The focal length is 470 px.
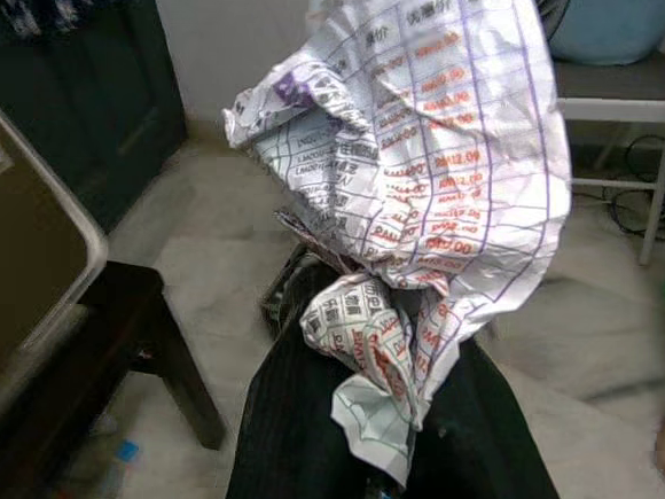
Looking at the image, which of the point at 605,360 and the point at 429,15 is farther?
the point at 605,360

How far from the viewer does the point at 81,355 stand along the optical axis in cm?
45.6

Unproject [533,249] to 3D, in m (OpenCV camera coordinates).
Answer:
(0.027, 0.000, 0.063)

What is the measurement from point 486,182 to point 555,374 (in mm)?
942

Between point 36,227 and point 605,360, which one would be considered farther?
point 605,360

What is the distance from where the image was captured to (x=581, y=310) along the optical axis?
38.29 inches

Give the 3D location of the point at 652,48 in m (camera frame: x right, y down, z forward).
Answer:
(0.655, -0.410, 0.950)

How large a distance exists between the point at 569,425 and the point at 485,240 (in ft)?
3.00

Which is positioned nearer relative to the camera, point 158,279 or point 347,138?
point 347,138

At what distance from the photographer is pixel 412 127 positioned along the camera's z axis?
0.216 ft

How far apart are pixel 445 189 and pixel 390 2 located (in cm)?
2.7

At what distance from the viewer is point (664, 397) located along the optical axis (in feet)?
2.79

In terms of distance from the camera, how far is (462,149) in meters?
0.06

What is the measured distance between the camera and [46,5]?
0.83m

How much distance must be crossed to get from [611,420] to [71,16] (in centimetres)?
121.5

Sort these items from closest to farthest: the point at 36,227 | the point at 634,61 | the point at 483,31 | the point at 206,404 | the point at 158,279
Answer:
1. the point at 483,31
2. the point at 36,227
3. the point at 158,279
4. the point at 206,404
5. the point at 634,61

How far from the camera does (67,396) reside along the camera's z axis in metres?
0.42

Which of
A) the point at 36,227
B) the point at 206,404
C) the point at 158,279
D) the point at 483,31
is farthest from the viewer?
the point at 206,404

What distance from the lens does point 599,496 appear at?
0.75 meters

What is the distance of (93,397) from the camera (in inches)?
17.51

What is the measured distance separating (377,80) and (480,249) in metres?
0.03

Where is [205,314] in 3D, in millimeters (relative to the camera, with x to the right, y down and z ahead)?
(-273, 141, 999)
